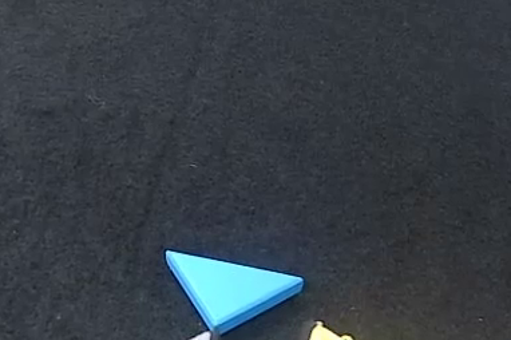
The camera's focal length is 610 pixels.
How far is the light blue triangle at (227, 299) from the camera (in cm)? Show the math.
Physical size ≈ 2.1 cm
Edge pixels: (221, 335), (235, 263)
Size in pixels = √((235 - 221)² + (335 - 263)²) = 73 px
Distance = focal length × physical size / size in pixels = 610 × 2.1 / 73 = 17.5 cm
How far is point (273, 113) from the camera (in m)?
0.22
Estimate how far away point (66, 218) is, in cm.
19.3
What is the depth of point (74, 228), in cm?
19.1
